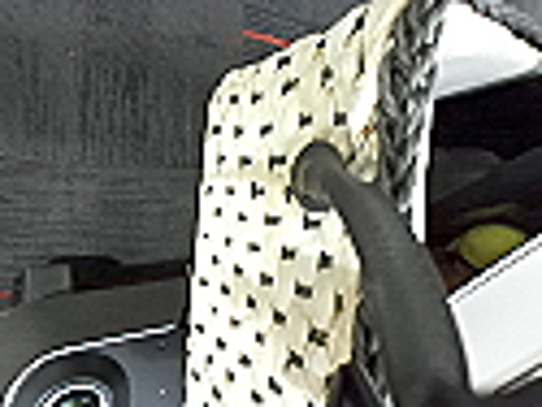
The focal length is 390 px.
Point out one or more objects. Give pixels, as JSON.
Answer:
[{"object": "cream-and-dark checkered basket", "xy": [271, 270]}]

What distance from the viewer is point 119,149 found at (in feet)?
2.069

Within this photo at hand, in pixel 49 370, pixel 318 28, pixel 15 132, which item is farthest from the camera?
pixel 318 28

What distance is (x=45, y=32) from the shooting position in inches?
22.37

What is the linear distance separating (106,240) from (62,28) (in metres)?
0.313

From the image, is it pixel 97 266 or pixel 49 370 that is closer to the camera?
pixel 49 370

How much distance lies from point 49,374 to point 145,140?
0.384 meters

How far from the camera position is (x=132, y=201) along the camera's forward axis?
64.8cm

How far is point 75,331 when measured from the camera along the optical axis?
0.397 m

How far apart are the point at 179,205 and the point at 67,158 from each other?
0.182m

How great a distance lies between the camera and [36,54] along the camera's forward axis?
0.566 meters

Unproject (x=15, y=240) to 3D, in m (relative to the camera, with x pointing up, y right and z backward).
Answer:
(-0.052, -0.358, -0.574)

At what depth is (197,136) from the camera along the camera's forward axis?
691 mm

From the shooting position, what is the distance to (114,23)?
2.004 ft

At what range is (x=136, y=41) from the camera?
62.9cm

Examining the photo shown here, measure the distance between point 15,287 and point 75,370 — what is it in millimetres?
247

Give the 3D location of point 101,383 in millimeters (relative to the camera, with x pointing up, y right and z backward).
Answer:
(-173, -162, -381)

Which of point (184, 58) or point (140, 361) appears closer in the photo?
point (140, 361)
